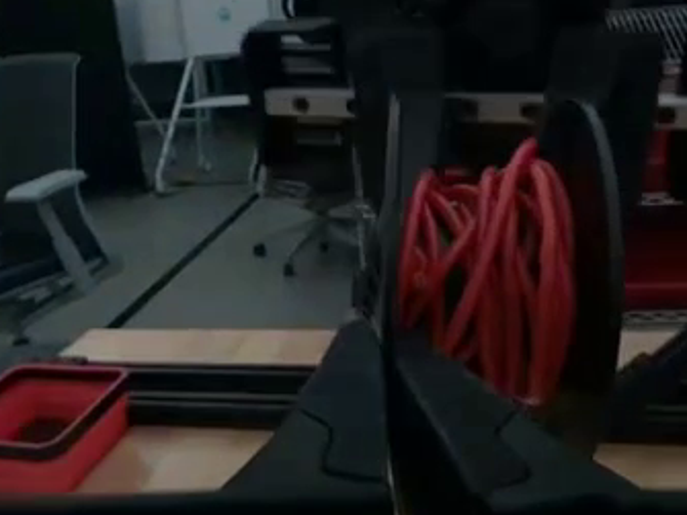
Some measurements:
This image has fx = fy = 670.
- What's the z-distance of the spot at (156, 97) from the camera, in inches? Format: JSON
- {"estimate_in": 190.0}
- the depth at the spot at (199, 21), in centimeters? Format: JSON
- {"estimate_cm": 446.6}
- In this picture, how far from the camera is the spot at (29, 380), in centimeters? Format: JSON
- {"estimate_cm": 55.5}
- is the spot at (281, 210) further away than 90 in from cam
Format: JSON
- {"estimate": true}
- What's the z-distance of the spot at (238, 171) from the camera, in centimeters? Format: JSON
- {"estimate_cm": 480.2}
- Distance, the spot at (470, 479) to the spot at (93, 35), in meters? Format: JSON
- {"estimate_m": 4.566}
